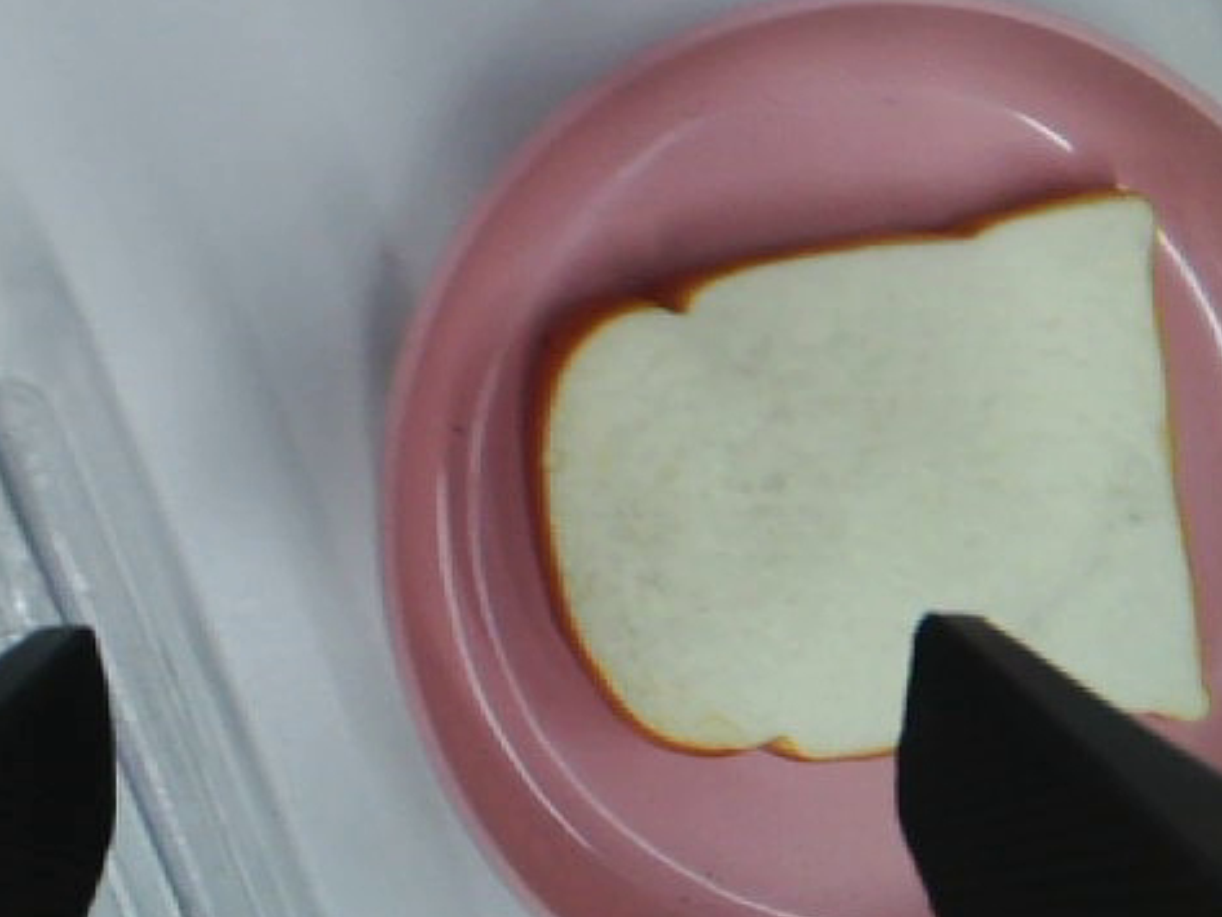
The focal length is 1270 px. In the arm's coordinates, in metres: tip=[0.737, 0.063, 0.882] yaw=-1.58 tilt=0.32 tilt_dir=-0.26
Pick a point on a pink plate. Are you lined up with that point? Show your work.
Pink plate: at (486, 667)
Where the gripper would land: (432, 495)
Error right in the picture ≈ 0.012 m
Error up in the picture ≈ -0.036 m
Picture right, in the arm's axes = (cos(yaw), sin(yaw)) = (cos(-1.58), sin(-1.58)) = (-0.009, -1.000)
Picture up, in the arm's axes = (-sin(yaw), cos(yaw)) = (1.000, -0.009)
Move = error right × picture right + error up × picture up = 0.012 × (-0.009, -1.000) + (-0.036) × (1.000, -0.009) = (-0.036, -0.012) m
Goal = tip + move = (0.737, 0.063) + (-0.036, -0.012) = (0.701, 0.051) m
Length of the move = √((-0.036)² + (-0.012)²) = 0.038 m
Lined up (within 0.02 m)? 0.038 ≥ 0.02, so no
